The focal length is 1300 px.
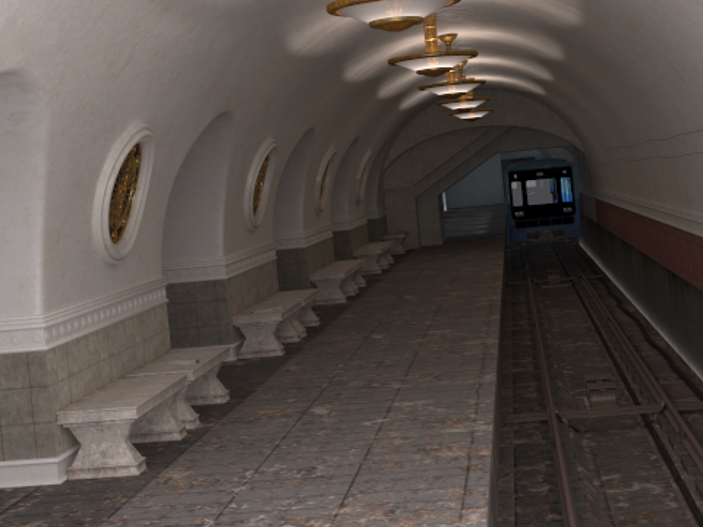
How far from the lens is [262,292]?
1756 centimetres

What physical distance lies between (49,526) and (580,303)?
21.1m

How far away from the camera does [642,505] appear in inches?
461

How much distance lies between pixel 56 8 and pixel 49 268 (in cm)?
242

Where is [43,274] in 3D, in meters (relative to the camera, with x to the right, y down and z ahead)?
(-2.24, 0.08, 9.48)

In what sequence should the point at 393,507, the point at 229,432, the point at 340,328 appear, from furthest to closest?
the point at 340,328 > the point at 229,432 > the point at 393,507

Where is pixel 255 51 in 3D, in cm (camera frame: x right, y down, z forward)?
(-97, -213, 1302)

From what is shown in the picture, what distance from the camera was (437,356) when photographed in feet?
46.6

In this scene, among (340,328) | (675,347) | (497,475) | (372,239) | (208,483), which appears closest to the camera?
(208,483)

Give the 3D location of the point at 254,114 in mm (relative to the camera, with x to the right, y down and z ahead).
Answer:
(-1140, -1742, 15155)

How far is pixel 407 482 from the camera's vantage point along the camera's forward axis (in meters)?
8.54

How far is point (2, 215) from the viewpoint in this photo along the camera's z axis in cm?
935

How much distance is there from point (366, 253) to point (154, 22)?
17.9 meters

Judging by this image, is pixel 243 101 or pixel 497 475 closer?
pixel 497 475

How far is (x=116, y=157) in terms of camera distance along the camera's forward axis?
10475 millimetres

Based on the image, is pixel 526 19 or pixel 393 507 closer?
pixel 393 507

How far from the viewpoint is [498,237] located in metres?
36.8

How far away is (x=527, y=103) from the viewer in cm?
3313

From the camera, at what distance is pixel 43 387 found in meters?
9.50

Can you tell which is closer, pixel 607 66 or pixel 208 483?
pixel 208 483

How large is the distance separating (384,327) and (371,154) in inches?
462

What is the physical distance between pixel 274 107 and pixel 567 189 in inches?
936

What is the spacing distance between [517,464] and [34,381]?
558 centimetres
